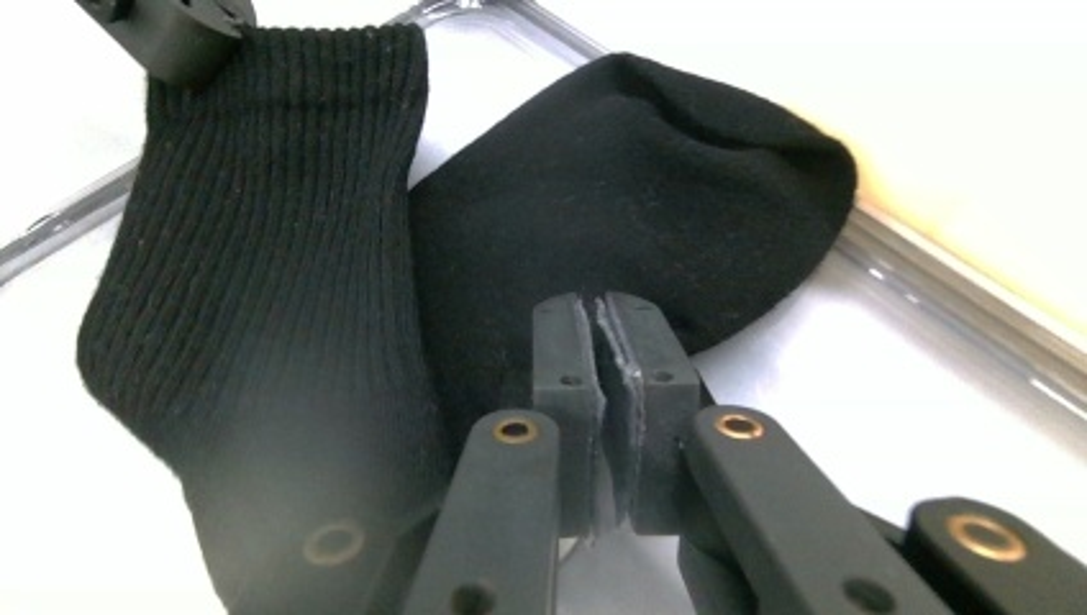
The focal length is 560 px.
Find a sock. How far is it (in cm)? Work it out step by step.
Location: (249, 344)
Opposite edges: (81, 333), (417, 314)
Span in the image = √((417 − 81)² + (333 − 314)²) = 337 px
True span ≈ 5.8 cm
Distance = focal length × true span / span in the image = 560 × 5.8 / 337 = 9.6 cm
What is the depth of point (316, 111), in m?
0.13
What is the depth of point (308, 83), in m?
0.13
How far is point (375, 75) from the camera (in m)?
0.13
